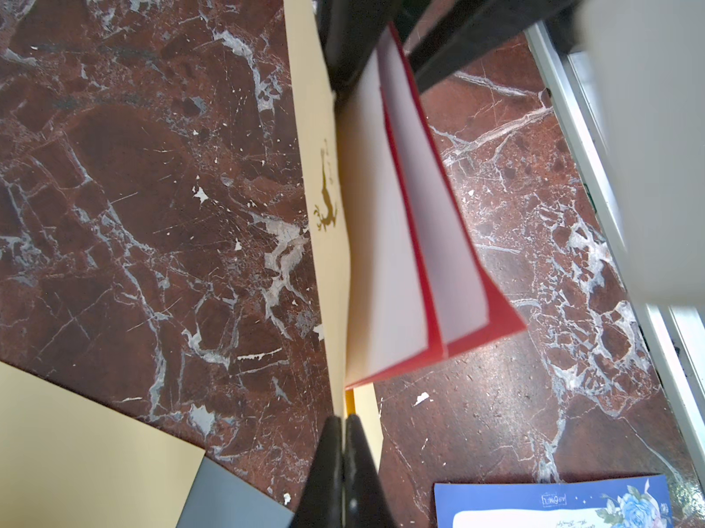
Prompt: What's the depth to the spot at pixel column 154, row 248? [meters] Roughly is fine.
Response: Approx. 0.23 meters.

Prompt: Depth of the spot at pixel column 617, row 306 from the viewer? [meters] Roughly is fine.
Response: Approx. 0.24 meters.

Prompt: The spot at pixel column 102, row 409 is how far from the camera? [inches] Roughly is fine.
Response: Approx. 8 inches.

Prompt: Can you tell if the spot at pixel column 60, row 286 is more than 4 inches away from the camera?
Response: Yes.

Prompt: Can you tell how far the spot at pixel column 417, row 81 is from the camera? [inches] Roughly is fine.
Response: Approx. 3 inches.

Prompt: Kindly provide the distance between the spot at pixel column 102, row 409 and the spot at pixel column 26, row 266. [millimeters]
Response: Approx. 119 millimeters.

